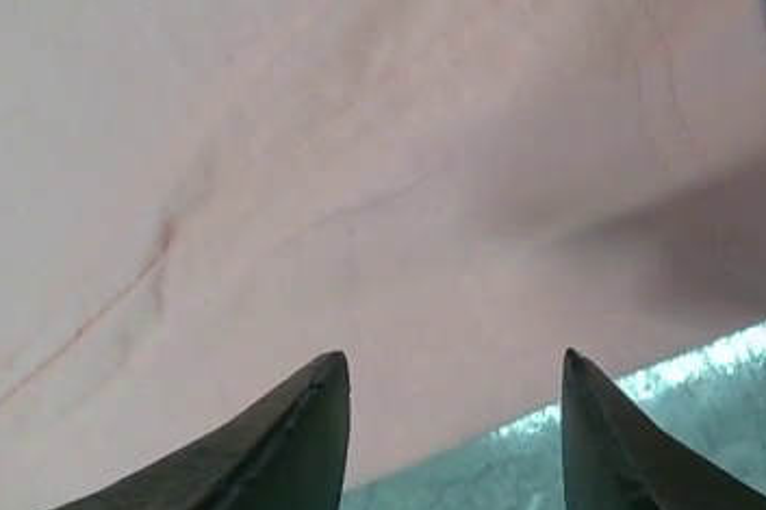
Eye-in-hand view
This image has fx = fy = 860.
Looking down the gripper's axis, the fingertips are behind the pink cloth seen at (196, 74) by 9.6 centimeters.
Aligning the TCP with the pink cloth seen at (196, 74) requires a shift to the left.
